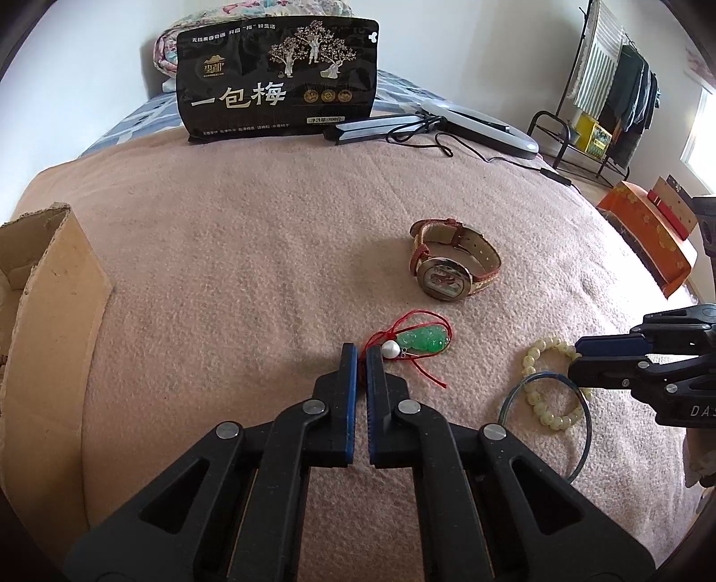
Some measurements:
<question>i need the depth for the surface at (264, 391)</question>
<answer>10.8 cm</answer>
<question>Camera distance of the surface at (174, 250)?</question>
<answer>15.2 cm</answer>
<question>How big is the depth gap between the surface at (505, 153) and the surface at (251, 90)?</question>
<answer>14.5 cm</answer>
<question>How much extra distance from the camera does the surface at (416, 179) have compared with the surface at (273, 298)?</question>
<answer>11.1 cm</answer>
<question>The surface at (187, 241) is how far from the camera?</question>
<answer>15.9 cm</answer>
